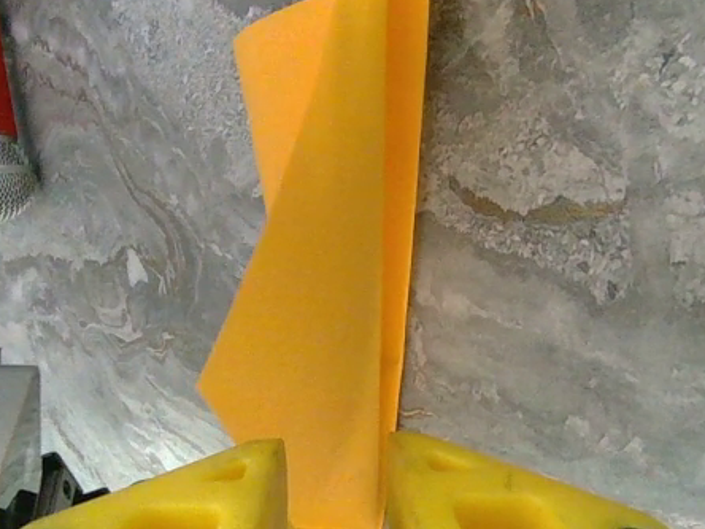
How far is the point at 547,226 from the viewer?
0.127 meters

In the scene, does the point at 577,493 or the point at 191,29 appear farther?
the point at 191,29

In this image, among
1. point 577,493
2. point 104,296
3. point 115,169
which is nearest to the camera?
point 577,493

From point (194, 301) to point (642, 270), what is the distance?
17.6cm

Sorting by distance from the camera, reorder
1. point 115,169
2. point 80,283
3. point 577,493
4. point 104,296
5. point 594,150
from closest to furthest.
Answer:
point 577,493, point 594,150, point 115,169, point 104,296, point 80,283

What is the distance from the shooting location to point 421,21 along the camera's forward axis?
0.440 feet

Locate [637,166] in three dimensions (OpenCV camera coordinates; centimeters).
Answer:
(5.1, -1.8, 11.1)

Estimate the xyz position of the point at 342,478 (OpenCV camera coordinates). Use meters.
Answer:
(-0.003, 0.060, 0.179)

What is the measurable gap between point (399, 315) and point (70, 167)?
0.787ft

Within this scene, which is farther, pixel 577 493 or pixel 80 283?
pixel 80 283

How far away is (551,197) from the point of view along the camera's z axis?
0.125 meters

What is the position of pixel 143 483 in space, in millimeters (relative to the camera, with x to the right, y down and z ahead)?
(-25, 26, 75)

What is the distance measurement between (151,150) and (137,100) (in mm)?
22

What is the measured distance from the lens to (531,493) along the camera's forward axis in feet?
0.241

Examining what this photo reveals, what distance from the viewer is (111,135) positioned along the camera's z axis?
0.277 metres

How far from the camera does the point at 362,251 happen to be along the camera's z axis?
15.6cm

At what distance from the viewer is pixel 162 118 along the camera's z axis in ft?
0.781

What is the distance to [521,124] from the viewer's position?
12.6 centimetres

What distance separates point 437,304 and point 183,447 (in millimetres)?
176

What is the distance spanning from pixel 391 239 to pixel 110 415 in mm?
259

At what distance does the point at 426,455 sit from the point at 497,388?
0.065 meters

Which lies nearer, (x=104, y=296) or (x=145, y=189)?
(x=145, y=189)

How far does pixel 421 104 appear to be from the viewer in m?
0.140
